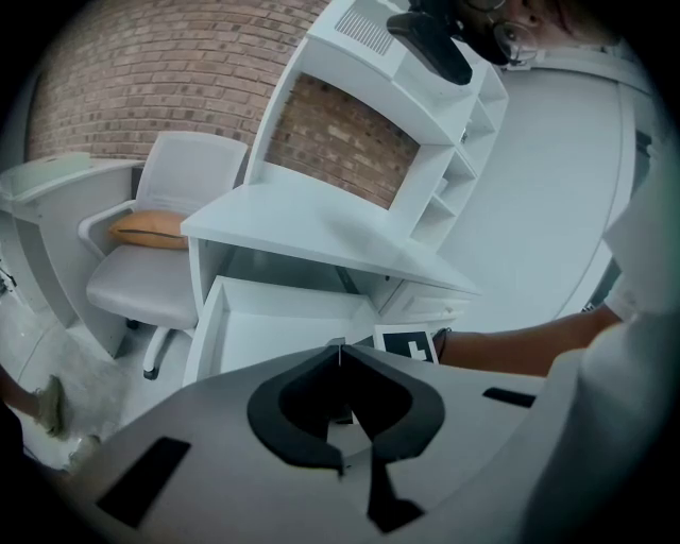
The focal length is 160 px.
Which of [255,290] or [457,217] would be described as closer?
[255,290]

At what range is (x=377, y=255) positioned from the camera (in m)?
0.32

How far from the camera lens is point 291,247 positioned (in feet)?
0.67

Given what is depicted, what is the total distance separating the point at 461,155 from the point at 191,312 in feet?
4.03

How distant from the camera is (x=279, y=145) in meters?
0.59

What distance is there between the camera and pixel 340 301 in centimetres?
37.1

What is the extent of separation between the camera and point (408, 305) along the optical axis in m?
0.39

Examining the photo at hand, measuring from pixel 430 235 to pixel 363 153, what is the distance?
61.1cm

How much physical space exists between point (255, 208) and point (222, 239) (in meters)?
0.13

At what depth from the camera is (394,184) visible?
88.4 cm

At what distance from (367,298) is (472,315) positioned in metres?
1.01

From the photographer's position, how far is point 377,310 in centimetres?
38.6

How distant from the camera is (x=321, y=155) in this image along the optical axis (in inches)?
26.76

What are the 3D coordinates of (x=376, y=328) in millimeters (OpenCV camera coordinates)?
(29, 46, 119)

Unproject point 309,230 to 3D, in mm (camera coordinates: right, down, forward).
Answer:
(-54, -70, 281)

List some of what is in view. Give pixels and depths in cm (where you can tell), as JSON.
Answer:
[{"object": "pale grey office chair", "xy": [189, 170]}, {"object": "shelved hutch", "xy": [309, 228], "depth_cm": 28.7}, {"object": "red-brown brick wall", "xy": [139, 75]}, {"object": "orange cushion", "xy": [150, 228]}]

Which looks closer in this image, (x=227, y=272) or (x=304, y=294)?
(x=304, y=294)
